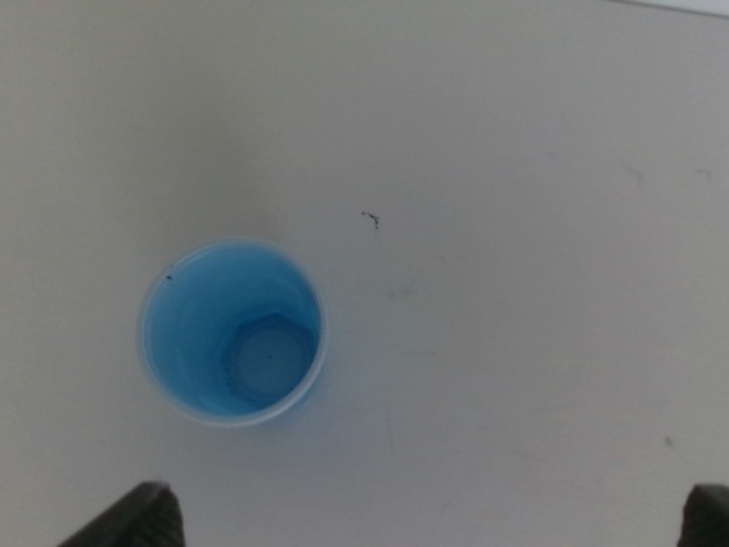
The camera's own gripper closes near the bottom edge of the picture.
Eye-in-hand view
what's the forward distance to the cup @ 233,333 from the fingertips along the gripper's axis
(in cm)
~25.2 centimeters
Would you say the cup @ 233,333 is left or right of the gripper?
left
